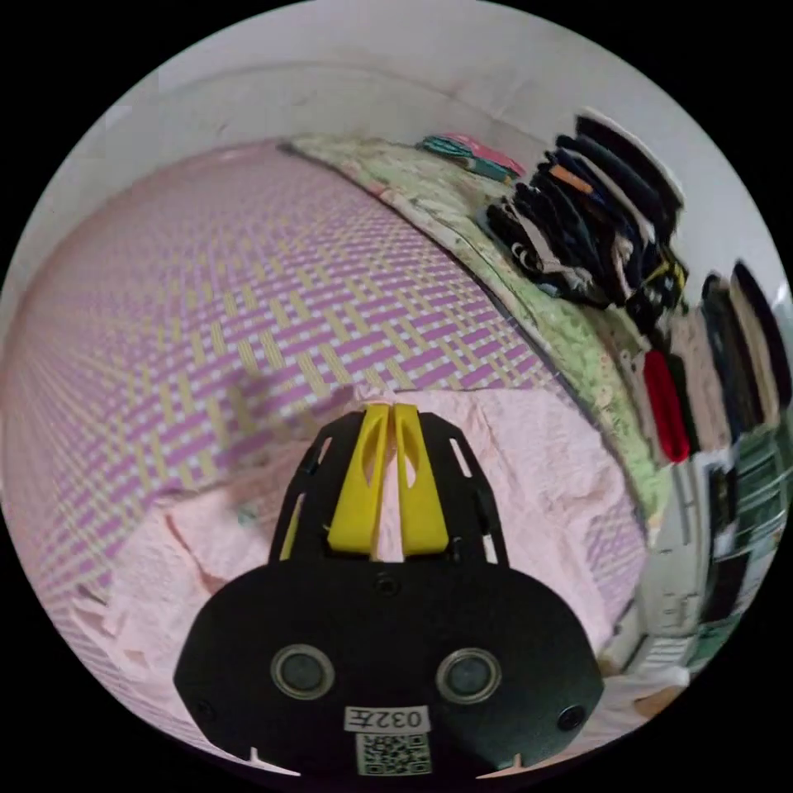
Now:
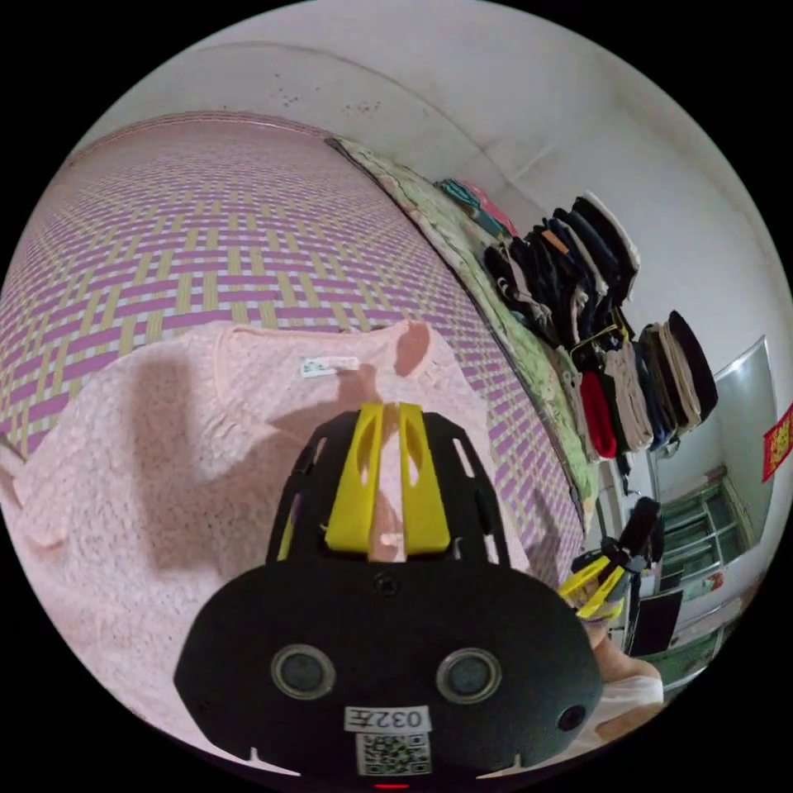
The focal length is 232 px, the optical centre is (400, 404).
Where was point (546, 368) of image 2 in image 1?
[597, 359]
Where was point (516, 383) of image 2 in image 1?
[560, 390]
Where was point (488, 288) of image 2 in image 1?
[501, 264]
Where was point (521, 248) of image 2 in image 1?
[530, 198]
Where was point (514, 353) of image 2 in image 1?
[552, 352]
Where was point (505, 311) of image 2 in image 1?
[530, 289]
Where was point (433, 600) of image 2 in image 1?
on the gripper
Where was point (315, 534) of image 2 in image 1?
on the gripper
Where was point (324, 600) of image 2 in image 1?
on the gripper
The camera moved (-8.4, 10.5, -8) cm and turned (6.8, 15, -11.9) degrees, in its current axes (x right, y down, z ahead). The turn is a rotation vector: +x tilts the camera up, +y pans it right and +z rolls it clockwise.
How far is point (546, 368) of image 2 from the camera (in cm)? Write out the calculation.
Same point in image 1: (597, 359)
Lens distortion: too large to triangulate
Estimated depth: about 45.5 cm
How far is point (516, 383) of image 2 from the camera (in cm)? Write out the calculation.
Same point in image 1: (560, 390)
Lens distortion: too large to triangulate
Estimated depth: about 42.2 cm
